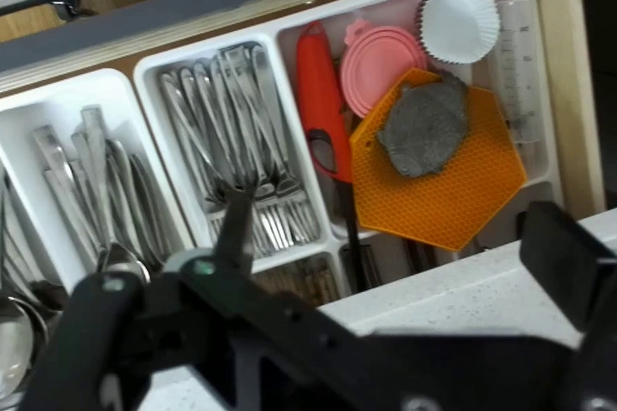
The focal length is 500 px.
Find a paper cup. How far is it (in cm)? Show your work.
Position in the image: (460, 21)
Edge pixels: (420, 21), (500, 21)
Span in the image = 500 − 420 = 80 px
Actual span ≈ 7.3 cm
Distance = focal length × actual span / span in the image = 500 × 7.3 / 80 = 45.6 cm
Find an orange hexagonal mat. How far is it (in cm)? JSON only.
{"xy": [431, 205], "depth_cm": 49.4}
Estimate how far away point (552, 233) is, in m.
0.142
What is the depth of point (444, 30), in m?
0.453
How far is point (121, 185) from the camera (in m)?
0.483
